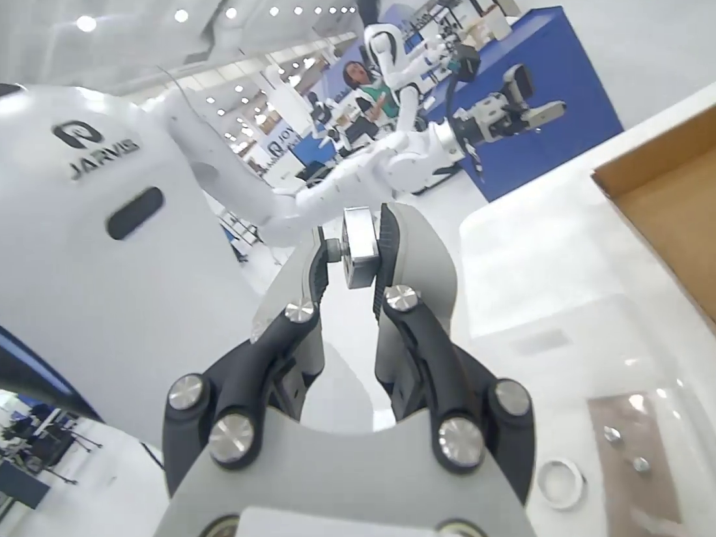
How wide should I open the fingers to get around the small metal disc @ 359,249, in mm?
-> 13 millimeters
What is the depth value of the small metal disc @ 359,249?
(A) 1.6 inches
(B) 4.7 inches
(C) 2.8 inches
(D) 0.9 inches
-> (B)
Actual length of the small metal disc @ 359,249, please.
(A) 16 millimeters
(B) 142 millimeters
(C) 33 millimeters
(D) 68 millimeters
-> (C)
